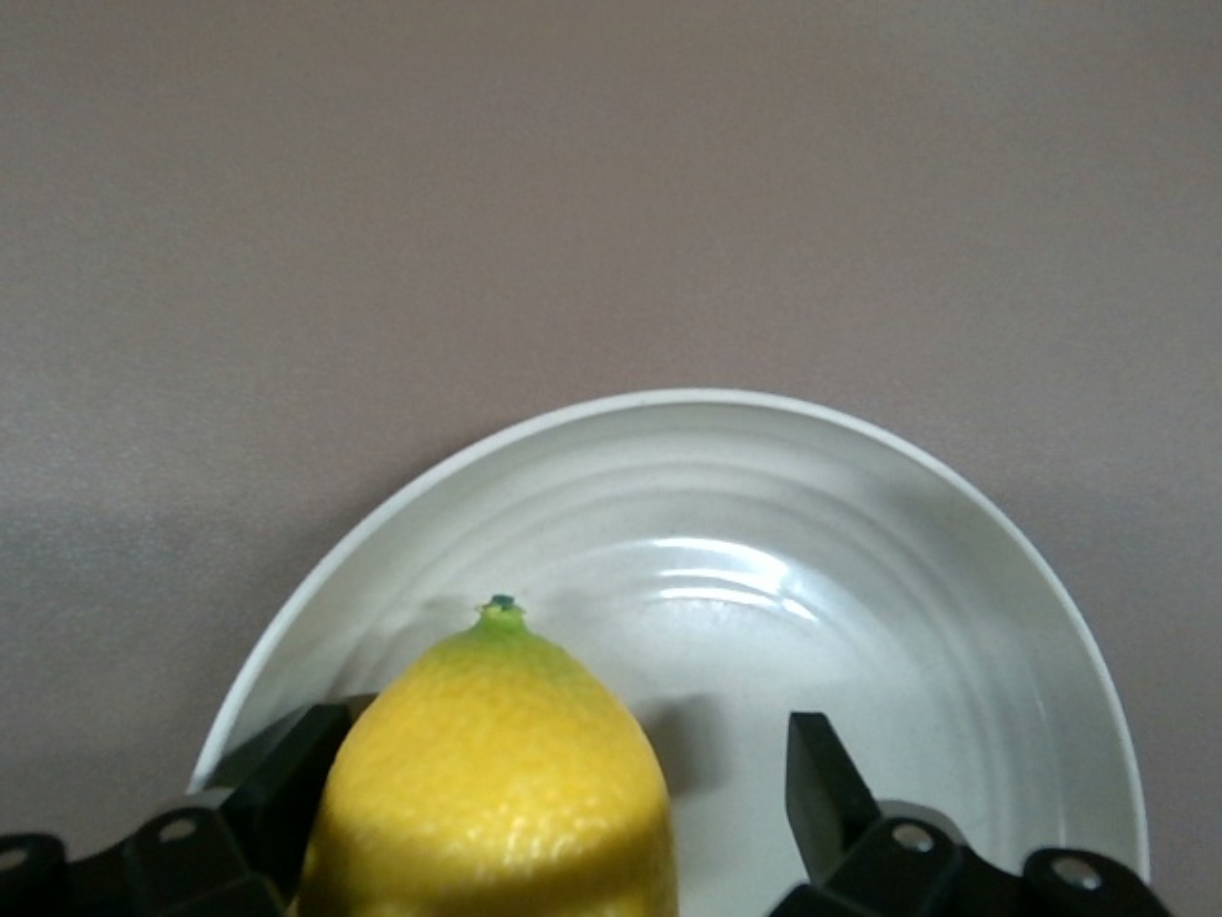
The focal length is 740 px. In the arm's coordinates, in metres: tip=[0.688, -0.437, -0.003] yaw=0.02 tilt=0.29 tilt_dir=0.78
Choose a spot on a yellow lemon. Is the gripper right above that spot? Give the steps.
Yellow lemon: pixel (493, 782)
Where the gripper would land: (570, 746)
Offset right in the picture: about -0.019 m
Offset up in the picture: about 0.009 m (measured in the arm's xy plane; from this camera angle, the point appears below the landing spot)
Picture right, in the arm's axes = (cos(yaw), sin(yaw)) = (cos(0.02), sin(0.02)) = (1.000, 0.020)
Picture up, in the arm's axes = (-sin(yaw), cos(yaw)) = (-0.020, 1.000)
Move = offset right * picture right + offset up * picture up = -0.019 * (1.000, 0.020) + 0.009 * (-0.020, 1.000) = (-0.019, 0.009) m
New position = tip + move = (0.688, -0.437) + (-0.019, 0.009) = (0.669, -0.428) m
Distance to move = sqrt((-0.019)^2 + 0.009^2) = 0.021 m
Lined up (within 0.02 m)? 0.021 >= 0.02, so no
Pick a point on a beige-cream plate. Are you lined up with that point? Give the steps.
Beige-cream plate: pixel (862, 574)
Where the gripper would land: (570, 746)
Offset right in the picture: about 0.066 m
Offset up in the picture: about 0.037 m
Picture right, in the arm's axes = (cos(yaw), sin(yaw)) = (cos(0.02), sin(0.02)) = (1.000, 0.020)
Picture up, in the arm's axes = (-sin(yaw), cos(yaw)) = (-0.020, 1.000)
Move = offset right * picture right + offset up * picture up = 0.066 * (1.000, 0.020) + 0.037 * (-0.020, 1.000) = (0.065, 0.038) m
New position = tip + move = (0.688, -0.437) + (0.065, 0.038) = (0.753, -0.399) m
Distance to move = sqrt(0.065^2 + 0.038^2) = 0.075 m
Lined up (within 0.02 m)? 0.075 >= 0.02, so no
